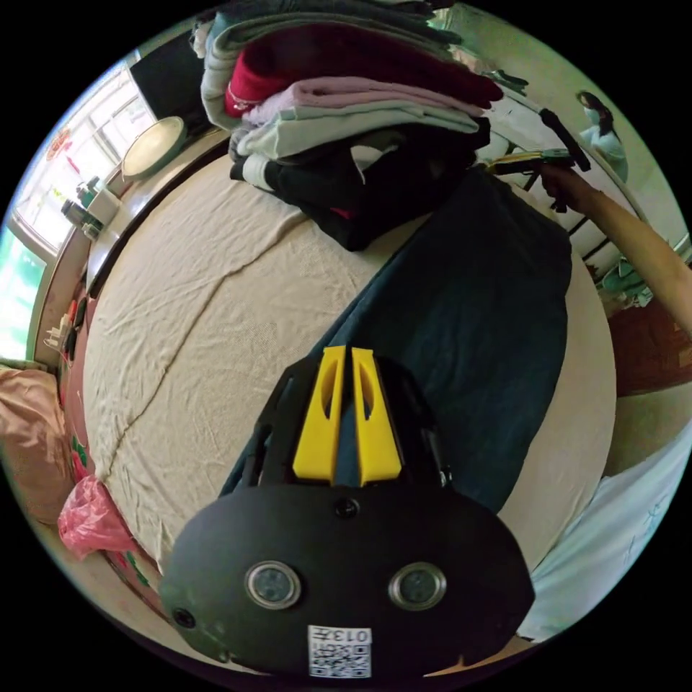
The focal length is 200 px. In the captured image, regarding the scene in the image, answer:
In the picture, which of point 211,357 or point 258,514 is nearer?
point 258,514

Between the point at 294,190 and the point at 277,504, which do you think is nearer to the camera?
the point at 277,504

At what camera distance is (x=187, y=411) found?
0.636 feet

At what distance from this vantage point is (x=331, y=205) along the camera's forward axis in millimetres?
154

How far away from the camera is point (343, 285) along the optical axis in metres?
0.220

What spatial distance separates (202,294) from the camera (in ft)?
0.732

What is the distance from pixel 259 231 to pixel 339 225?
12.7 cm

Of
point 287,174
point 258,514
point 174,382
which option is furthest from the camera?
point 174,382

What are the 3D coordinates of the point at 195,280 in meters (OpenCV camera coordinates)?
(-0.221, -0.101, 0.228)

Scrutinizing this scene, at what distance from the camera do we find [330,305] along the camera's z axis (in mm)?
215

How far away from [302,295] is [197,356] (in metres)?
0.151

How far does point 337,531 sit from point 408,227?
11.84 inches

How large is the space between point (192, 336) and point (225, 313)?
0.058m

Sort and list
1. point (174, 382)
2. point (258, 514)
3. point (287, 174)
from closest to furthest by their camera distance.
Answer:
point (258, 514), point (287, 174), point (174, 382)

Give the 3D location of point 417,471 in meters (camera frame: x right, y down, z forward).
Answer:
(0.023, 0.041, 0.061)

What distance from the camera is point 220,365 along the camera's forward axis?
20.5 centimetres

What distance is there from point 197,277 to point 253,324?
0.132 meters

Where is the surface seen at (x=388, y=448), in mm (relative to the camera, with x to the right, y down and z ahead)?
(14, 36, 68)

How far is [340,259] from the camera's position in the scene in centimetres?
22.7

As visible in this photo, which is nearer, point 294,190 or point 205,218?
point 294,190

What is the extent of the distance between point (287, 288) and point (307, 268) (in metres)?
0.034

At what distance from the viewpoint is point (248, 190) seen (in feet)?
0.862

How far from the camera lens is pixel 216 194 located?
268mm
